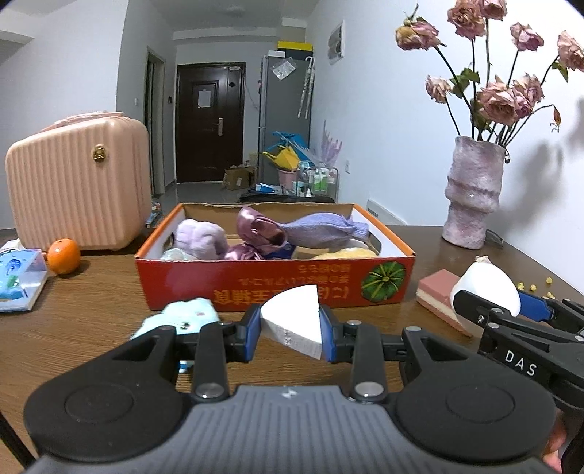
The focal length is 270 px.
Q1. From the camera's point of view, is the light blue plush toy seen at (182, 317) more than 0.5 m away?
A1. Nope

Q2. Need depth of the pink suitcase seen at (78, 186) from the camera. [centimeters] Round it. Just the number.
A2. 34

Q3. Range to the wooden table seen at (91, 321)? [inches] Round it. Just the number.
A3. 10

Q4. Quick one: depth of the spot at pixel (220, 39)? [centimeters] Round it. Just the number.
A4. 343

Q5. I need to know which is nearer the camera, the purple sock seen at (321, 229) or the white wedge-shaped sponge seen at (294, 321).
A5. white wedge-shaped sponge

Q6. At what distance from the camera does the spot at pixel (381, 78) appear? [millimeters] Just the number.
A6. 1229

